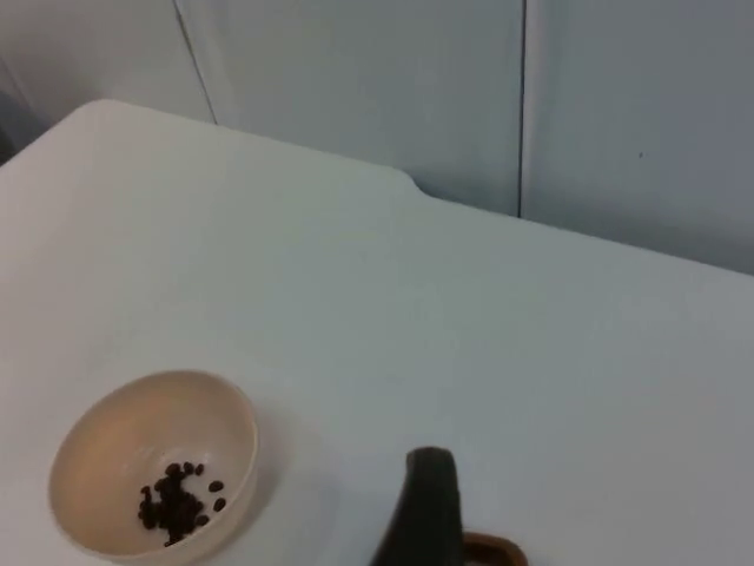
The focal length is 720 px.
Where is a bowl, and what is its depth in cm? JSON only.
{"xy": [169, 418], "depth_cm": 56.0}
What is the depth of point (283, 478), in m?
0.547
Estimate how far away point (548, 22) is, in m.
0.590
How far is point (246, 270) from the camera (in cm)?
70.8
